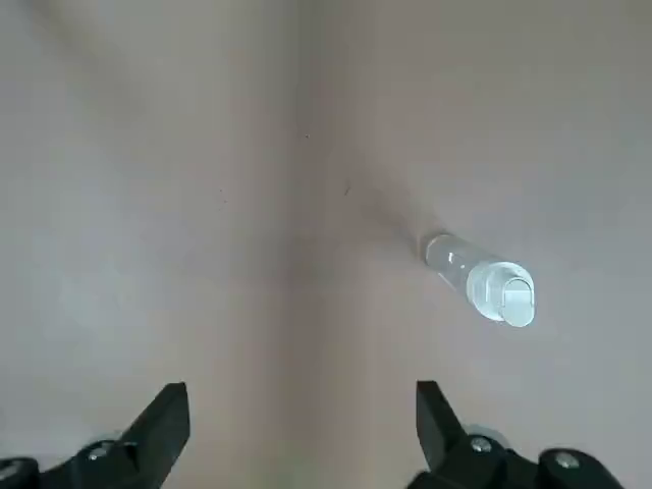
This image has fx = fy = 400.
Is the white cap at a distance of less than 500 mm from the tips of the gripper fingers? yes
